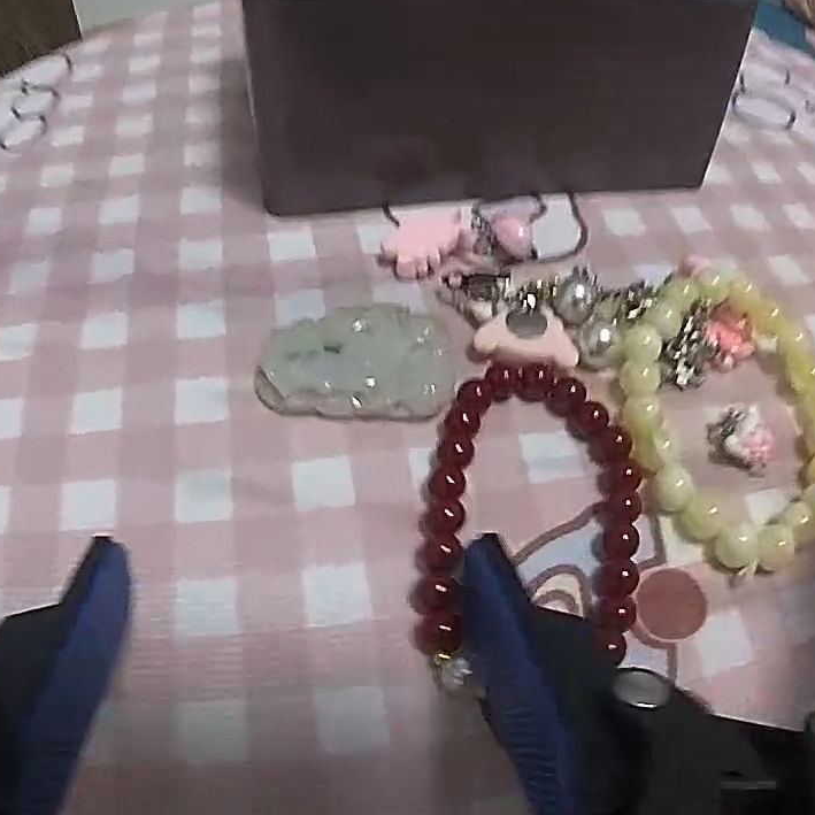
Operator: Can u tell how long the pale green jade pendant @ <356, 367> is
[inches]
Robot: About 1.7 in
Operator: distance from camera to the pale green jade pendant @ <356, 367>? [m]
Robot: About 0.156 m
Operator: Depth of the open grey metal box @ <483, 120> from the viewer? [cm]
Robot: About 17.7 cm
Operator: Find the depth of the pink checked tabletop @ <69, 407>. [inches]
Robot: About 6.2 in
